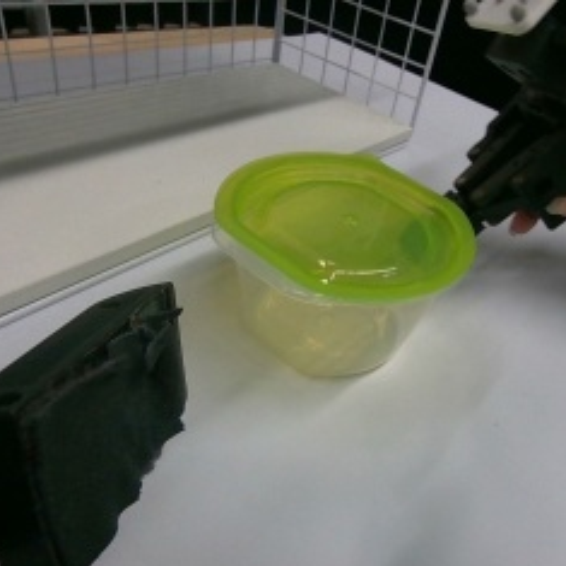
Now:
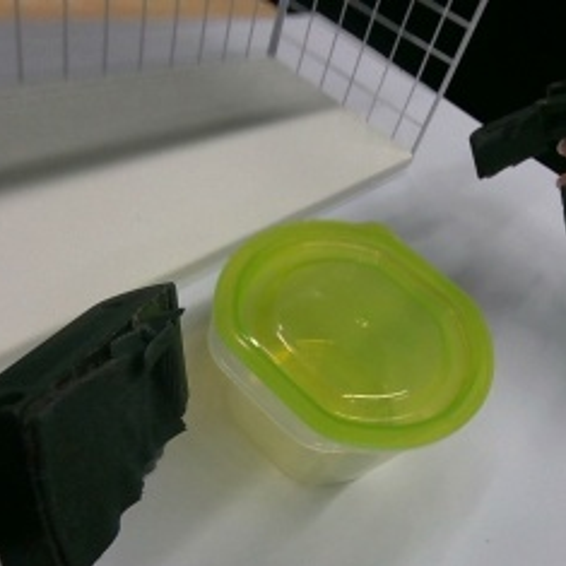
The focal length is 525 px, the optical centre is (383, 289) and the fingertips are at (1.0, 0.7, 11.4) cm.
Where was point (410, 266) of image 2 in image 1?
[395, 180]
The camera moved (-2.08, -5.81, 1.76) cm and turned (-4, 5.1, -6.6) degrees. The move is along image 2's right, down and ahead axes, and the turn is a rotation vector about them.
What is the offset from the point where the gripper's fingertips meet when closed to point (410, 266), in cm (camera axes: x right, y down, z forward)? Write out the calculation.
Match in image 1: (395, 180)
Lens distortion: small
Without the rotation = (395, 180) rotated by (4, -5.1, 6.6) degrees = (363, 141)
Disparity in y = 141 - 266 = -125 px
Pixels from centre = 141 - 289 = -148 px
Depth = (focal length * move down - pixels from centre * move ahead) / disparity = (525 * (-5.81) - (-148) * 1.76) / (-125) = (-3050.25 - (-260.48)) / (-125) = -2789.77 / (-125) = 22.3 cm
Right of the camera = (x - centre x) * depth / focal length = (410 - 383) * 22.3 / 525 = 1.1 cm
Down from the camera = (y - centre y) * depth / focal length = (266 - 289) * 22.3 / 525 = -1.0 cm
Offset = (right, down, depth) - fingertips = (1.1, -1.0, 22.3) - (1.0, 0.7, 11.4) = (0.1, -1.7, 10.9) cm
Between the fingers? no
